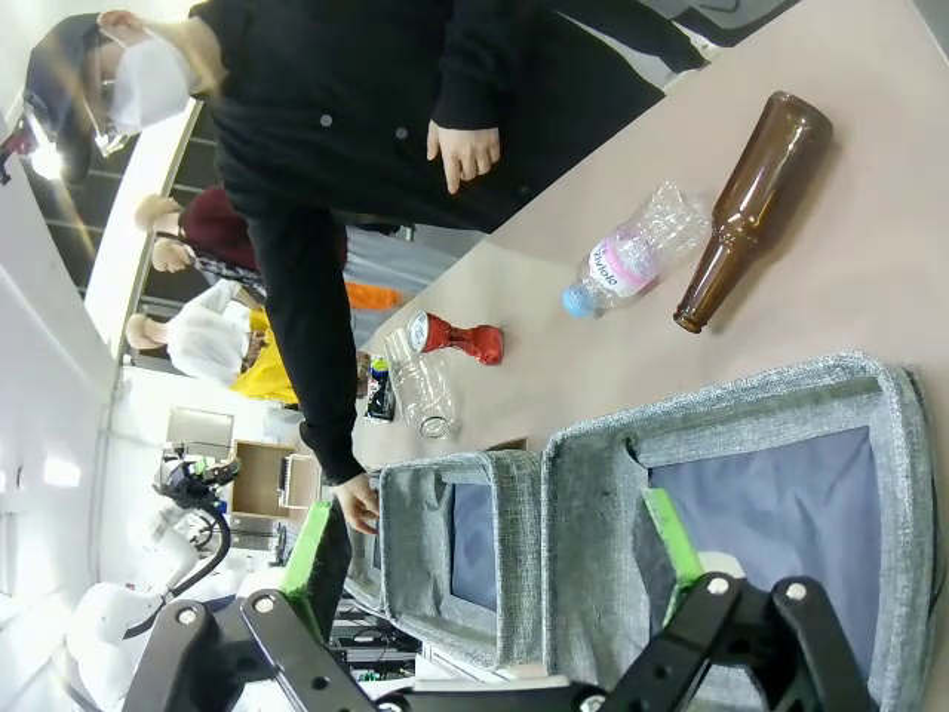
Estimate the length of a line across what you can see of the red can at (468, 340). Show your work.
Actual size ≈ 12.9 cm
Endpoints: (405, 329), (503, 347)
Size in the image = √((503 - 405)² + (347 - 329)²) = 100 px
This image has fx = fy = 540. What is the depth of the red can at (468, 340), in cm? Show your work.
Depth = focal length × actual size / size in the image = 540 × 12.9 / 100 = 69.7 cm
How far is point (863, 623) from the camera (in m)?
0.24
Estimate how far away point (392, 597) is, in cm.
69.5
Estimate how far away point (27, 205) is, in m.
2.41
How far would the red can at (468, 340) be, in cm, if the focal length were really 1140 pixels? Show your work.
Depth = focal length × actual size / size in the image = 1140 × 12.9 / 100 = 147.1 cm
